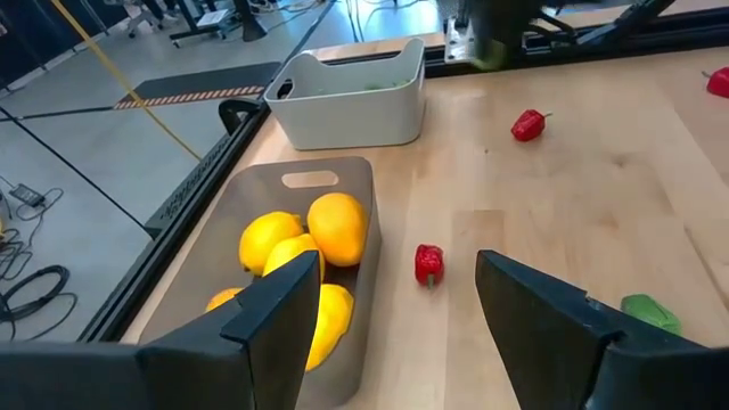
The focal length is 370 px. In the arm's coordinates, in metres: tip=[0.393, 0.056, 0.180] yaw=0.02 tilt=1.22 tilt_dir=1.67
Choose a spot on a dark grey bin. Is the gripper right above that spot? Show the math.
Dark grey bin: pixel (205, 273)
Spot straight below the gripper: below the image
Gap right in the image ~ -0.175 m
Gap up in the image ~ 0.127 m
Image right, in the arm's axes = (cos(yaw), sin(yaw)) = (cos(0.02), sin(0.02)) = (1.000, 0.020)
Image up, in the arm's axes = (-sin(yaw), cos(yaw)) = (-0.020, 1.000)
Move = gap right * image right + gap up * image up = -0.175 * (1.000, 0.020) + 0.127 * (-0.020, 1.000) = (-0.178, 0.123) m
Goal = tip + move = (0.393, 0.056) + (-0.178, 0.123) = (0.215, 0.179) m
Distance to move = sqrt((-0.178)**2 + 0.123**2) = 0.216 m
Lined up (within 0.02 m)? 0.216 >= 0.02, so no
